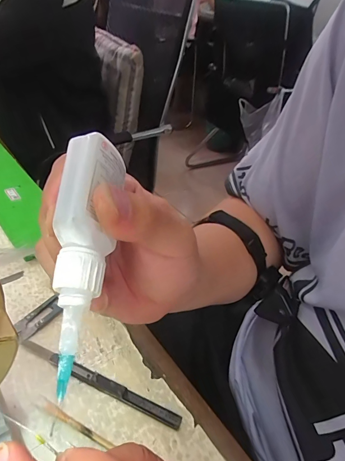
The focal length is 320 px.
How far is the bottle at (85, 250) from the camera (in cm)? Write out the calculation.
Opposite edges: (98, 132), (59, 402)
Actual size across the line of sight ≈ 12.0 cm
Apparent size = √((98 - 59)² + (402 - 132)²) = 273 px
Depth = focal length × actual size / apparent size = 320 × 12.0 / 273 = 14.1 cm
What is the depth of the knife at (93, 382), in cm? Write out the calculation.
Opposite edges: (22, 343), (180, 424)
Actual size across the line of sight ≈ 15.6 cm
Apparent size = √((180 - 22)² + (424 - 343)²) = 178 px
Depth = focal length × actual size / apparent size = 320 × 15.6 / 178 = 28.0 cm
